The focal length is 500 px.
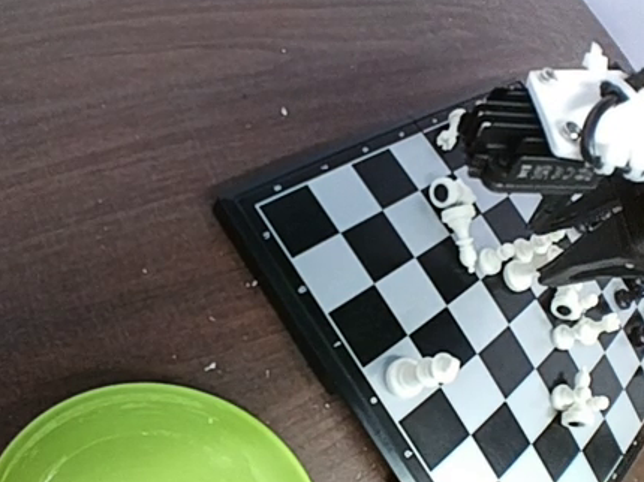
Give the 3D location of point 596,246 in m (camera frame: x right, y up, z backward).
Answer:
(0.123, -0.002, -0.204)

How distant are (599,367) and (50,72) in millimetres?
391

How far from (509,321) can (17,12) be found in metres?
0.363

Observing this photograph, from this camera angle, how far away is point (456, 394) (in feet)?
0.811

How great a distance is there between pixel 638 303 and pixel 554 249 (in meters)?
0.101

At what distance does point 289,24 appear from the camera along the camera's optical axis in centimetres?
33.6

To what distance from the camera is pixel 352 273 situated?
25.4 cm

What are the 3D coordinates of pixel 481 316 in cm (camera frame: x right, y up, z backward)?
(9.0, -4.2, -27.3)

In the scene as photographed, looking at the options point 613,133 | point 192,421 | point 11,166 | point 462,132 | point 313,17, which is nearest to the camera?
point 613,133

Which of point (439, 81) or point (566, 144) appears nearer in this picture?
point (566, 144)

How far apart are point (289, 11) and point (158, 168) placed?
16.8cm

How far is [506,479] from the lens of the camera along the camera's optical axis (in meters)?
0.238

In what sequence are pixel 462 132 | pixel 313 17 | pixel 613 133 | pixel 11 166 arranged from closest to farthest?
1. pixel 613 133
2. pixel 462 132
3. pixel 11 166
4. pixel 313 17

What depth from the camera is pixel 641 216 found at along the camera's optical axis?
0.594ft

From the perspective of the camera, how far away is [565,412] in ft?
0.858

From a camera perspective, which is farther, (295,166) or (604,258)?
(295,166)

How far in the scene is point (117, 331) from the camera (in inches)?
8.52

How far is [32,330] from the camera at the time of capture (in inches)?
7.93

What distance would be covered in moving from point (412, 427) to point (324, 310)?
72mm

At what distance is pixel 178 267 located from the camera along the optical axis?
240 millimetres

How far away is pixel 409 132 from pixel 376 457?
193mm

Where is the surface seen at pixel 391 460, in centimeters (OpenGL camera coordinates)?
(3.4, -10.4, -22.2)

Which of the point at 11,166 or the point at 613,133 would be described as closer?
the point at 613,133
